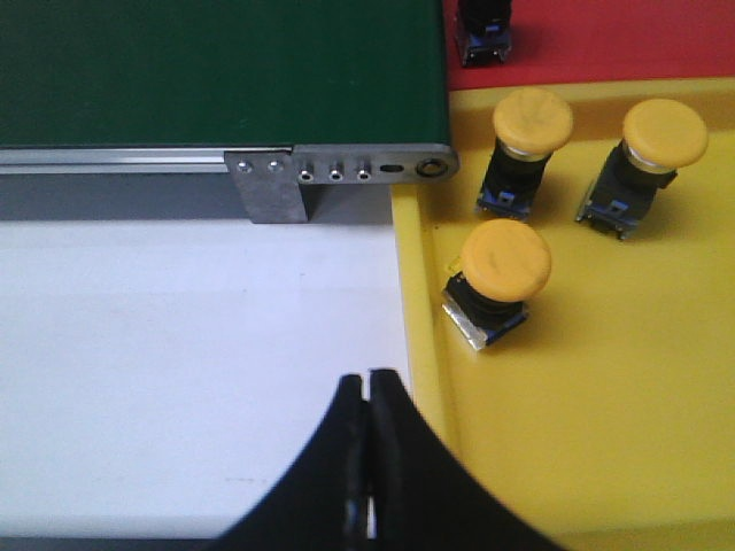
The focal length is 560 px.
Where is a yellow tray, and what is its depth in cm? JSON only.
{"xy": [593, 418], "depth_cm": 28.1}
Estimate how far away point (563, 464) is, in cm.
27.3
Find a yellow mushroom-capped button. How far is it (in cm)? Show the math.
Position in the image: (507, 257)
Edges: (461, 260), (550, 260)
Size in pixels = 550 - 461 = 89 px
Real size: about 3.7 cm
Distance = focal length * real size / size in pixels = 560 * 3.7 / 89 = 23.3 cm
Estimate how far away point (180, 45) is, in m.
0.301
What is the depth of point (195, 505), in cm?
27.1
